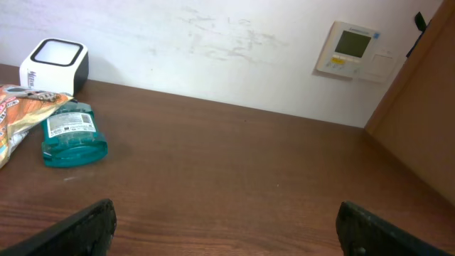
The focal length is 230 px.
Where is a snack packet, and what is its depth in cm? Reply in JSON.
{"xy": [29, 105], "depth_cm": 31.4}
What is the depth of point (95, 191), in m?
0.293
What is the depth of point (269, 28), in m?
0.562
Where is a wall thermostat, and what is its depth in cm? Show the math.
Location: (348, 60)
Endpoints: (352, 77), (364, 27)
Apparent size = √((364 - 352)² + (77 - 27)²) = 51 px
True size ≈ 12.8 cm
Distance = focal length · true size / apparent size = 230 · 12.8 / 51 = 57.7 cm
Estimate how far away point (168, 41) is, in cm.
55.5
